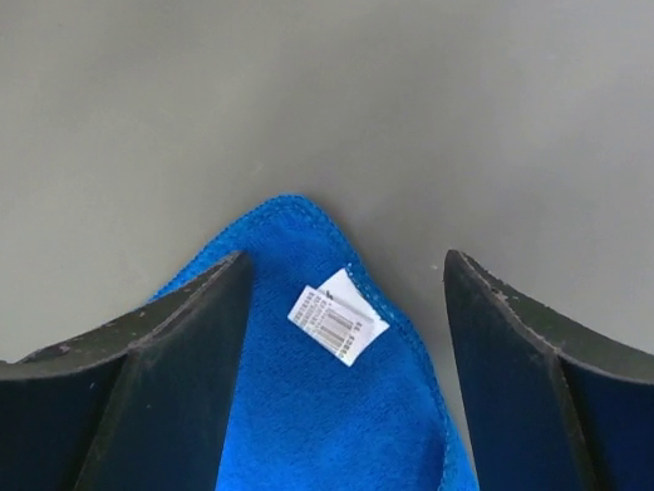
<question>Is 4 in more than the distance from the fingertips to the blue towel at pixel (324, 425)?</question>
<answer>yes</answer>
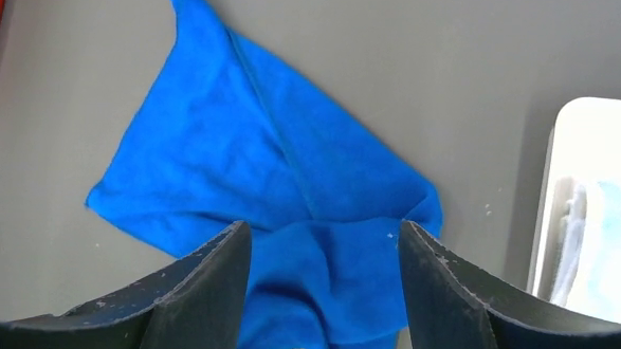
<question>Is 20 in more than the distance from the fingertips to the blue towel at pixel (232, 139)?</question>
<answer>yes</answer>
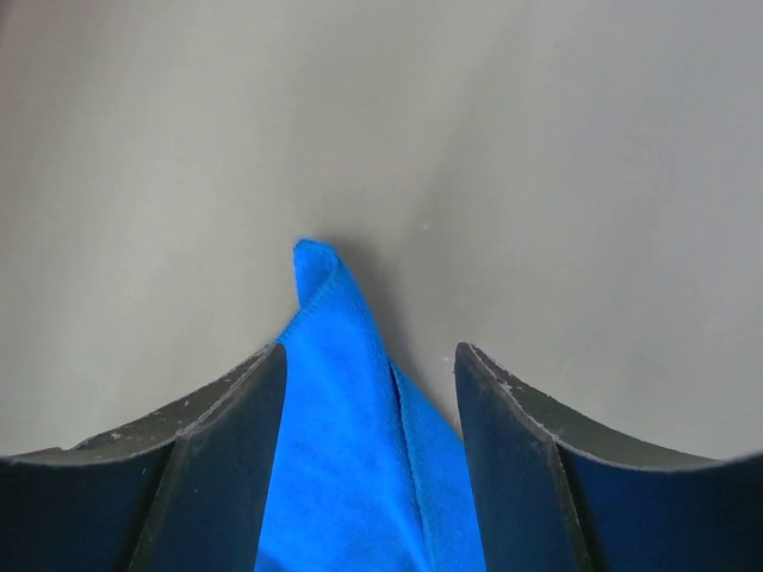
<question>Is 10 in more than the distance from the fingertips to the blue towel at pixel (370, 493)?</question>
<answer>yes</answer>
